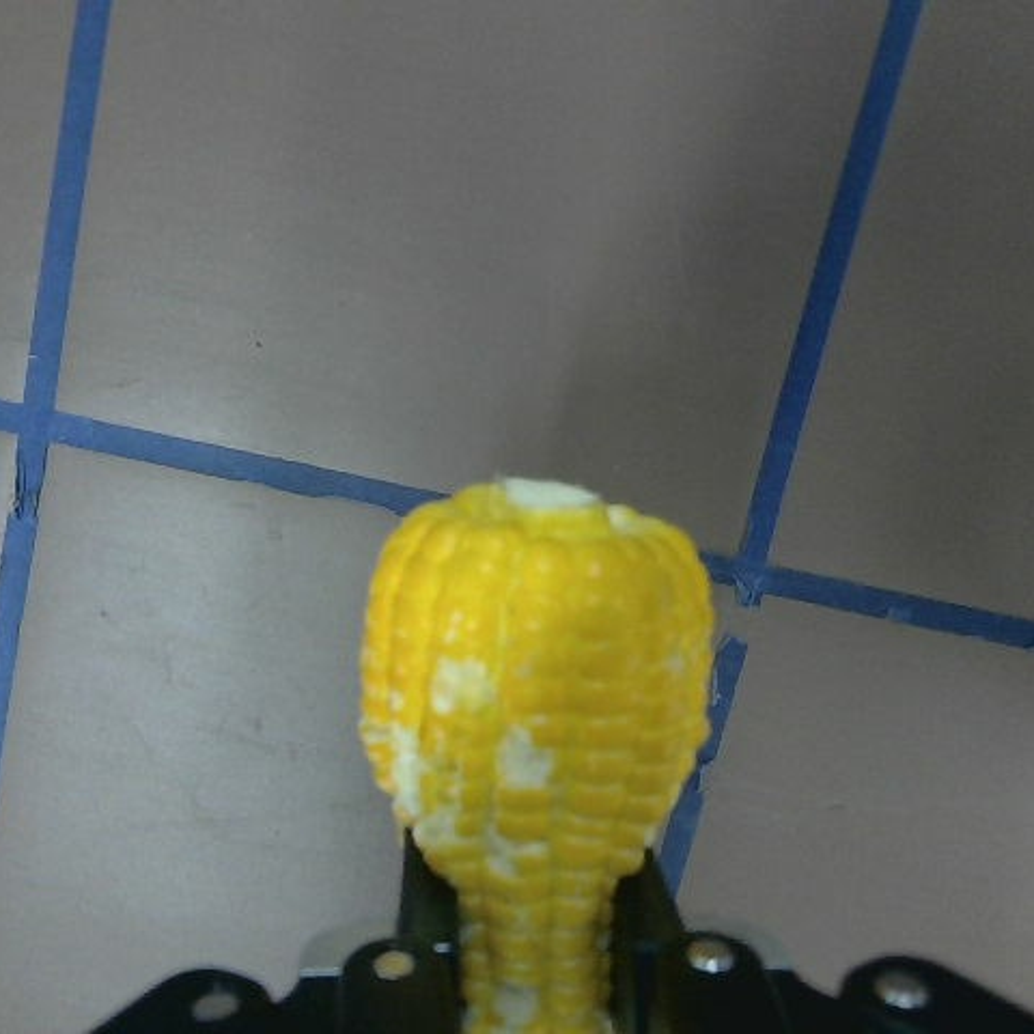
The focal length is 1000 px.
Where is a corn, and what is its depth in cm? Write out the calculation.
Pixel: (535, 655)
Edges: (367, 750), (692, 764)
Size in the image = √((692 − 367)² + (764 − 750)²) = 325 px
Real size ≈ 4.6 cm
Depth = focal length × real size ÷ size in the image = 1000 × 4.6 ÷ 325 = 14.2 cm
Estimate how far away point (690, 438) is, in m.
0.322
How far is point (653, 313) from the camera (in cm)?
31.5
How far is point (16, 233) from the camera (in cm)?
30.9
